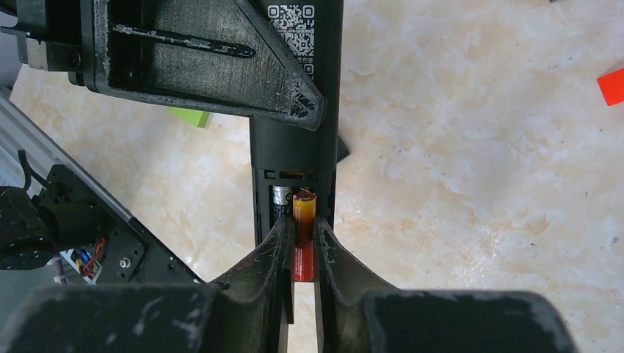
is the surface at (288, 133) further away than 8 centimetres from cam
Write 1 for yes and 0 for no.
1
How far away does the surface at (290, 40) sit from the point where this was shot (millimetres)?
Looks like 123 millimetres.
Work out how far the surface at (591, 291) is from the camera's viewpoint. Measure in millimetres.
It's roughly 274 millimetres from the lens.
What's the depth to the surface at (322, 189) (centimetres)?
15 centimetres or so.
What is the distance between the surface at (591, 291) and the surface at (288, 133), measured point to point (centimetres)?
Approximately 31 centimetres.
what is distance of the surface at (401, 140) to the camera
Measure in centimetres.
32 centimetres.
